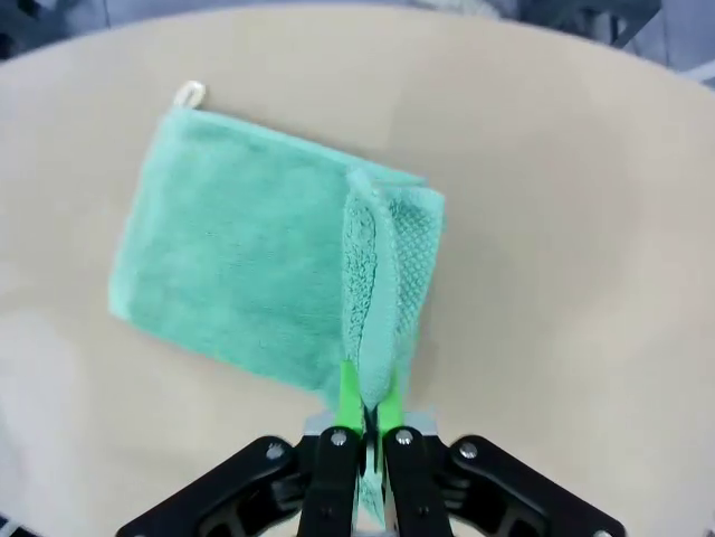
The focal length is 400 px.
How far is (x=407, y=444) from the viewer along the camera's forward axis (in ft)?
0.329

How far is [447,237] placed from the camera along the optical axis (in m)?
0.279

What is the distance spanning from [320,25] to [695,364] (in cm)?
44.8

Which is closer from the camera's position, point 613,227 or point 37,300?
point 613,227

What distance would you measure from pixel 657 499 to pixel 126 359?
56.7 cm

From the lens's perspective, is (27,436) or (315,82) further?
(27,436)

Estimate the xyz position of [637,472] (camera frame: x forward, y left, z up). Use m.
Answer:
(0.309, -0.285, -0.199)

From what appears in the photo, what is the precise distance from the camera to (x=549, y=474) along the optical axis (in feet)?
1.015

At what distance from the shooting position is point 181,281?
0.285m

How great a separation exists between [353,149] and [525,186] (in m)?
0.127

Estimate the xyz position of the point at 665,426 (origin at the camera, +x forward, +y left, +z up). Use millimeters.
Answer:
(299, -305, -148)

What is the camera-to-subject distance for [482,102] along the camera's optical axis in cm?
26.2

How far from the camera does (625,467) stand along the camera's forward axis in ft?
1.008

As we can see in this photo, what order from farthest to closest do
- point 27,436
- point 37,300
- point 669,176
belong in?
point 27,436 → point 37,300 → point 669,176

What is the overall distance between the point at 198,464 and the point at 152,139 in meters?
0.280

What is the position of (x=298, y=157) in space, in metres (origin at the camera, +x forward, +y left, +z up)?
(0.266, 0.041, 0.083)

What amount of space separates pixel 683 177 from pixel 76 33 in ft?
6.081

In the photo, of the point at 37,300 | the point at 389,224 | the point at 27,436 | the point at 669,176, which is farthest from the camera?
the point at 27,436

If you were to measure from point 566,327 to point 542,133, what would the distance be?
149 millimetres

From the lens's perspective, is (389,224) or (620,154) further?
(620,154)

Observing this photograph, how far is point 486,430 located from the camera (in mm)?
302

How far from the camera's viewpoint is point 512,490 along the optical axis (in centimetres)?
8.3

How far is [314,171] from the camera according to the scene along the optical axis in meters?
0.267
